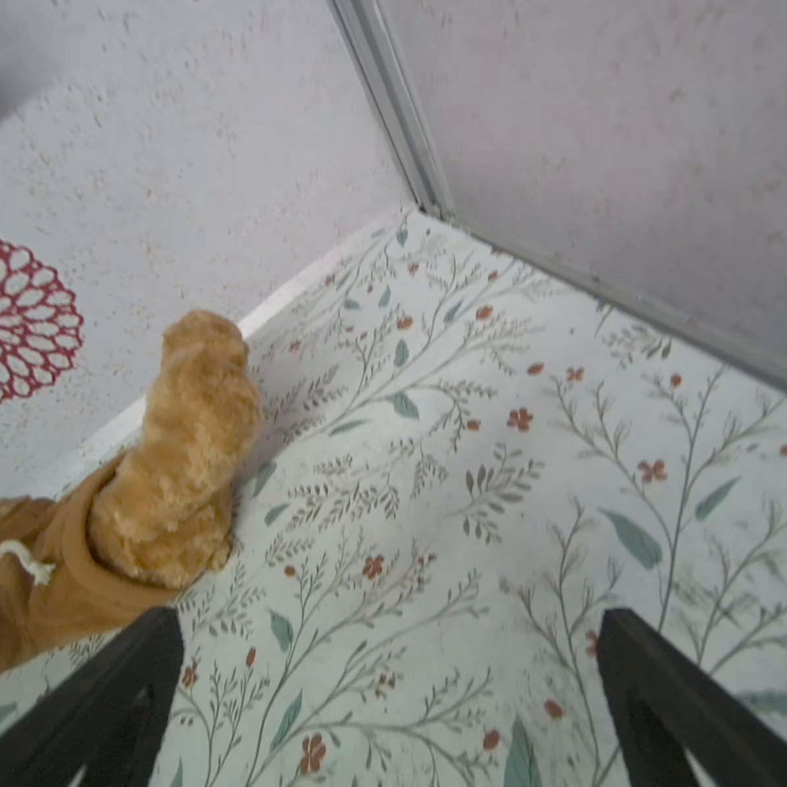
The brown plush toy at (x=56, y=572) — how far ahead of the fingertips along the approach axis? ~12.6 centimeters
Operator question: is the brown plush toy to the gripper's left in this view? yes
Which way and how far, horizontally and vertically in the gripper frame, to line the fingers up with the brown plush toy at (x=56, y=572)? left: 20.4 centimeters and down: 12.5 centimeters
